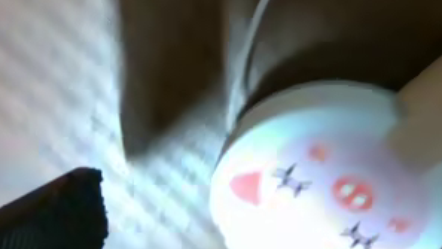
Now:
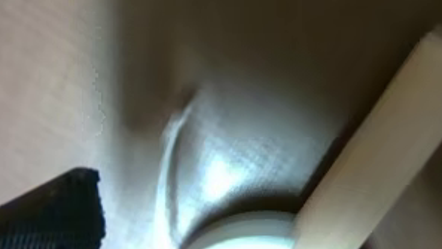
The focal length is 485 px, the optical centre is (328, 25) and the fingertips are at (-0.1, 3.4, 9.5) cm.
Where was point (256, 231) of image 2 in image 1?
[345, 102]
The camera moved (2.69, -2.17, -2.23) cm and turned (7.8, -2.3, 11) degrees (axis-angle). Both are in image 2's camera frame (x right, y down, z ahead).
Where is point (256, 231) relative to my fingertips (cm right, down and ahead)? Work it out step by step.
Match in image 1: (345, 102)
Lens distortion: small
Corrected for the turn = (345, 102) rotated by (-7.8, 2.3, -11) degrees = (387, 165)
Parallax in x = 387 - 256 = 131 px
Pixels from centre = 387 - 328 = 59 px
Depth = (focal length * move right - pixels from centre * move ahead) / parallax = (485 * 2.69 - 59 * (-2.23)) / 131 = (1304.65 - (-131.57)) / 131 = 1436.22 / 131 = 11.0 cm
Right of the camera = (x - centre x) * depth / focal length = (256 - 328) * 11.0 / 485 = -1.6 cm
Down from the camera = (y - centre y) * depth / focal length = (231 - 25) * 11.0 / 485 = 4.7 cm
From the fingertips = (right, down, depth) - fingertips = (-1.6, 4.7, 11.0) - (-0.1, 3.4, 9.5) = (-1.5, 1.3, 1.5) cm
Would the fingertips close on that exact spot? maybe
